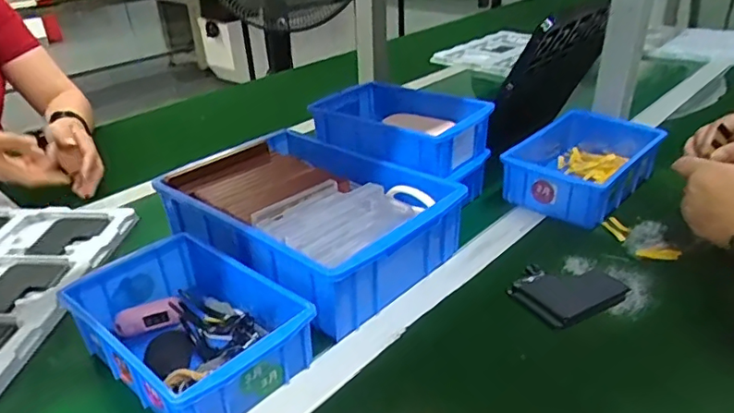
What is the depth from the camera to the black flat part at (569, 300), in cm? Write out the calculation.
Opposite edges: (507, 291), (625, 299)
Actual size across the line of sight ≈ 12.3 cm
Size in pixels = sqrt((625 - 507)^2 + (299 - 291)^2) = 118 px
Focal length ≈ 560 px
Distance = focal length * actual size / size in pixels = 560 * 12.3 / 118 = 58.4 cm
